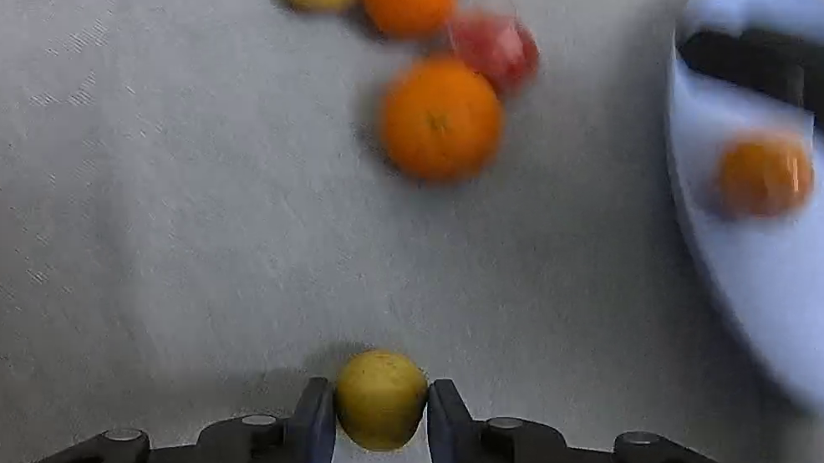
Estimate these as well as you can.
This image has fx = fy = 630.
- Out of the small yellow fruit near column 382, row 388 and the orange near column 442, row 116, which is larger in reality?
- The orange.
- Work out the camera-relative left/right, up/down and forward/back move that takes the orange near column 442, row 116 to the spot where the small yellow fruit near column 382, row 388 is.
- 0.017 meters left / 0.070 meters down / 0.042 meters back.
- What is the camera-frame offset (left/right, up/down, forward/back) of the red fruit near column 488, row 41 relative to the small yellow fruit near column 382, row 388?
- 0.034 meters right / 0.099 meters up / 0.056 meters forward.
